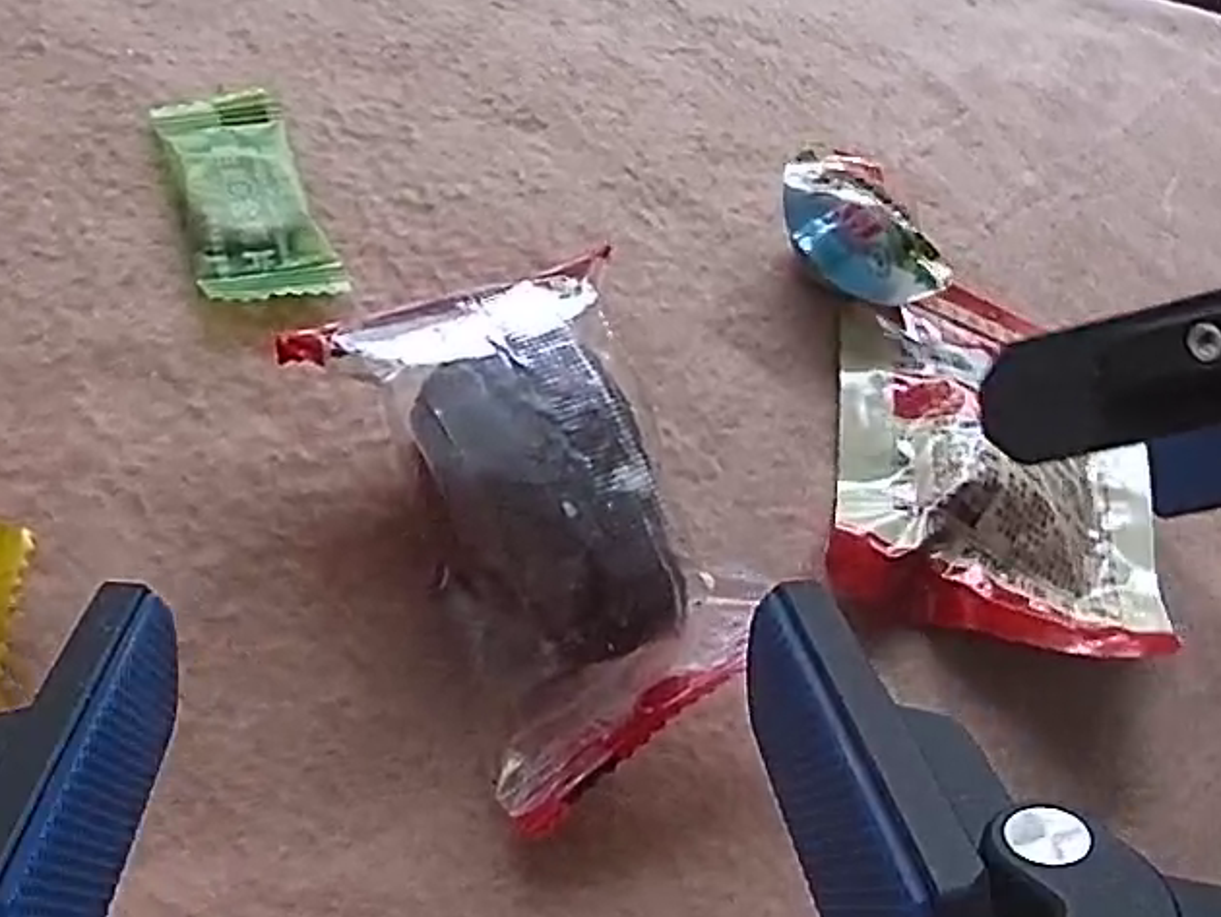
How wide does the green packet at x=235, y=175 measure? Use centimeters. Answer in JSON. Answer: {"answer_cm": 2.2}
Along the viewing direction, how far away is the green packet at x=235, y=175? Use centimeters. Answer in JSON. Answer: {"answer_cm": 20.2}
